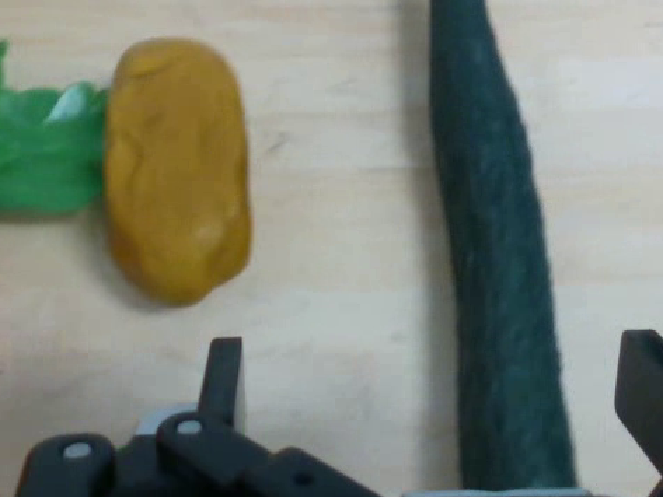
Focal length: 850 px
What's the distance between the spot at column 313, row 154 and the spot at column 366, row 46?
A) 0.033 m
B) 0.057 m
B
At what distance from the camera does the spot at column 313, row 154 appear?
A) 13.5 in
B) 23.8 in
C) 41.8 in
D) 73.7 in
A
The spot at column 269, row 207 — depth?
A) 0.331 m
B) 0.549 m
A
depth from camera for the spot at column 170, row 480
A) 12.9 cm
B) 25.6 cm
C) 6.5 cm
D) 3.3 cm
A
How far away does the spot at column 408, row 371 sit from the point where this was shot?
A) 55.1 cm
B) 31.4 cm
B
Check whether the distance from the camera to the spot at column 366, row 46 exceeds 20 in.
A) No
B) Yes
A
